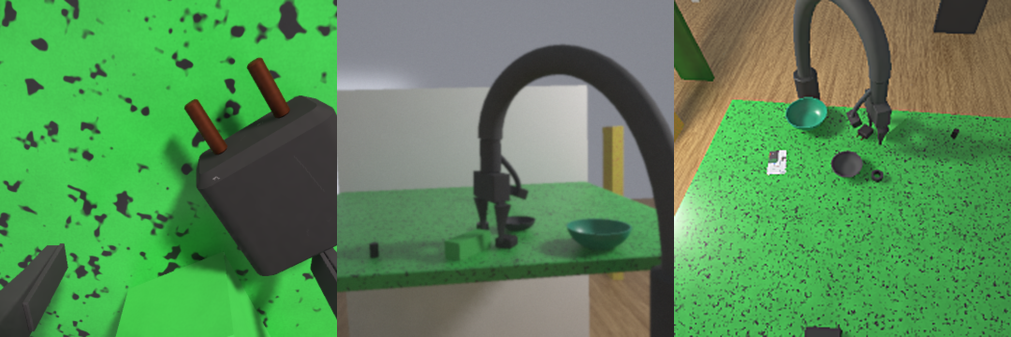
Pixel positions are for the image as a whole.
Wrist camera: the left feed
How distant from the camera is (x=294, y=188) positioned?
0.082 metres

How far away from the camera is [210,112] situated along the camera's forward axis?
0.099 meters

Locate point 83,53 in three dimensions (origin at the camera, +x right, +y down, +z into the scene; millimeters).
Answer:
(-24, -33, 95)

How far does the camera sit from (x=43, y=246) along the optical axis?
122 millimetres

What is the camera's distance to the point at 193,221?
113 millimetres

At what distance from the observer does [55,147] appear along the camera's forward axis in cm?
10.7

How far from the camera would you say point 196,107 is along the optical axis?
8.5 cm

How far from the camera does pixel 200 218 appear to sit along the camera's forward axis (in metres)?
0.113

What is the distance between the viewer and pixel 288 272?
118mm

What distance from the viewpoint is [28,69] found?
9.8 centimetres

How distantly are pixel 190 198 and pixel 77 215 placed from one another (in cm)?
4.0

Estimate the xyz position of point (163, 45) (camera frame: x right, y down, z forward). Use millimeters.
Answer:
(-1, -34, 93)

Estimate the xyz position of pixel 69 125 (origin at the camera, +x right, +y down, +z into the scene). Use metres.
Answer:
(-0.030, -0.013, 0.104)
